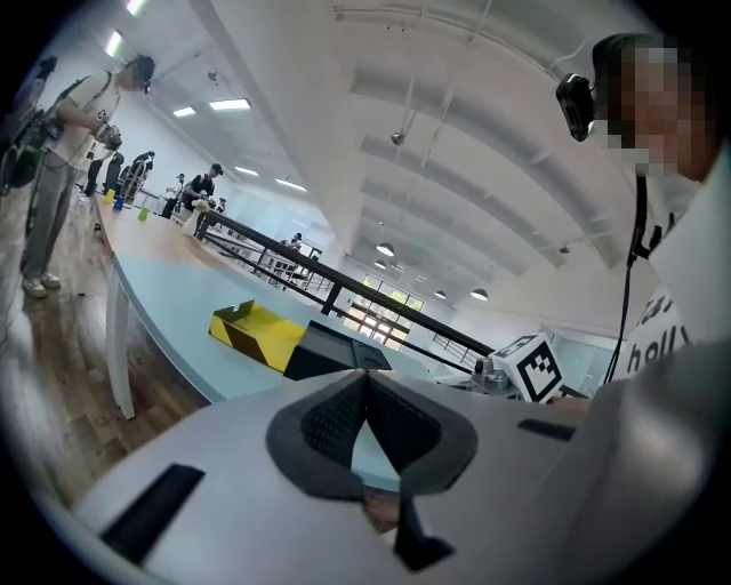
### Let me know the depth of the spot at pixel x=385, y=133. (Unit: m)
~2.41 m.

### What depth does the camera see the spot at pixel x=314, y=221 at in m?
~5.01 m.

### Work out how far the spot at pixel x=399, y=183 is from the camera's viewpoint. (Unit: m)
~3.54 m.

